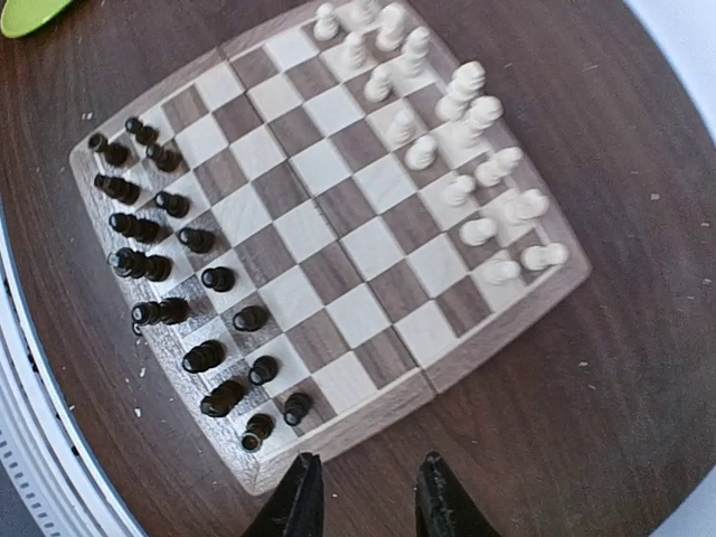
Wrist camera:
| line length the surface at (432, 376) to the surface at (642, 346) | 0.206 m |
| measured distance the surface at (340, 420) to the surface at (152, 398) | 0.142 m |
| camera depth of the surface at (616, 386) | 0.262 m |
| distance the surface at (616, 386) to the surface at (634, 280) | 0.092 m |
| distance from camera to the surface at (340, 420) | 0.222 m |
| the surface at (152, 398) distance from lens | 0.238 m |
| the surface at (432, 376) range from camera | 0.228 m |
